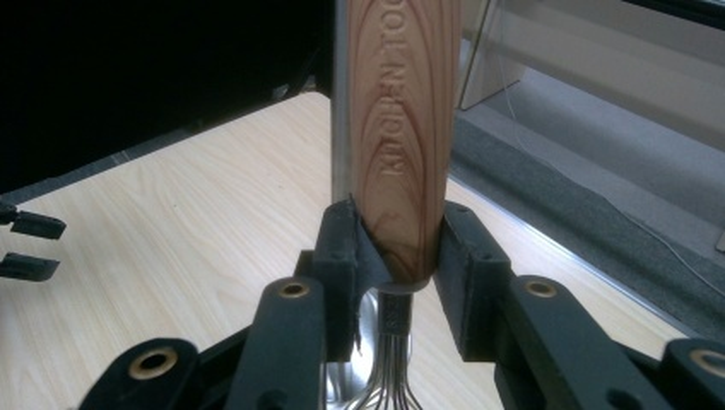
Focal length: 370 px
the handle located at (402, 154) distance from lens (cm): 8
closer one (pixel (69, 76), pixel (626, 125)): pixel (69, 76)
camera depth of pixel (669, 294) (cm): 129
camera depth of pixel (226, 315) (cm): 39
